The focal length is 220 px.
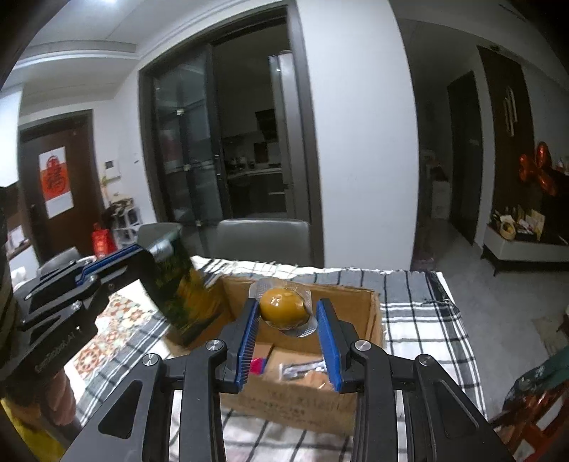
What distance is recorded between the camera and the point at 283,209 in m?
3.503

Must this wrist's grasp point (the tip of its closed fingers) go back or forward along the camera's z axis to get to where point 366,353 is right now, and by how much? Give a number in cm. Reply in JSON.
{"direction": "back", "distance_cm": 5.7}

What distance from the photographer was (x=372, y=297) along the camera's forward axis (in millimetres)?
252

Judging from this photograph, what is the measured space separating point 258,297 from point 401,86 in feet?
4.348

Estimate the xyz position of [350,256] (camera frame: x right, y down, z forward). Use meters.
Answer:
(0.413, 0.076, 1.398)

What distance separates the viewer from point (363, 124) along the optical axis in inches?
40.51

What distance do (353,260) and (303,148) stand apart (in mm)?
788

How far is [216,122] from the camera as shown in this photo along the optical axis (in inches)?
54.12

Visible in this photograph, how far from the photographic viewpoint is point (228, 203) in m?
1.646

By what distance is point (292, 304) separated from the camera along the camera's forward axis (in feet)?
0.371

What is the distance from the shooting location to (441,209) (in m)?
2.668

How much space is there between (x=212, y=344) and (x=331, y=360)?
0.047 meters

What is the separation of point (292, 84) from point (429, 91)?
2613 millimetres

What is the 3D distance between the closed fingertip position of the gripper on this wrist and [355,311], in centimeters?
17.9

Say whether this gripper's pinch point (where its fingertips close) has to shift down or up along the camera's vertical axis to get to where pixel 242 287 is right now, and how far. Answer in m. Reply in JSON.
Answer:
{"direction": "down", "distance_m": 0.026}

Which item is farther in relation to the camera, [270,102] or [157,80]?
[270,102]

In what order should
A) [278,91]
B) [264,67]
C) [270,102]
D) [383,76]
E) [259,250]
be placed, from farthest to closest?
[270,102] → [264,67] → [278,91] → [383,76] → [259,250]

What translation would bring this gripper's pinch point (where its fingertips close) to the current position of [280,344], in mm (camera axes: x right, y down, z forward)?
(-13, 134, 221)

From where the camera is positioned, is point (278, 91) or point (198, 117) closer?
point (278, 91)

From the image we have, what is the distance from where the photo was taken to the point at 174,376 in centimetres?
6.1

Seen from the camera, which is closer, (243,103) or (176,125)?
(176,125)

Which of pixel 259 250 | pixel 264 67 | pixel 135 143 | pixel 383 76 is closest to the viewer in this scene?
pixel 259 250

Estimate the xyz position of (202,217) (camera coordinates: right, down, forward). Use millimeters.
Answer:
(-738, -237, 1804)

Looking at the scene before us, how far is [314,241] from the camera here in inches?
56.71

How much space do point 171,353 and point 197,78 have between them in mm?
1874

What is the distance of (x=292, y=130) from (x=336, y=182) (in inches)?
19.09

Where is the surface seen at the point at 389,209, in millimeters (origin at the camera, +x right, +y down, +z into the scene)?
(600, -211, 1189)
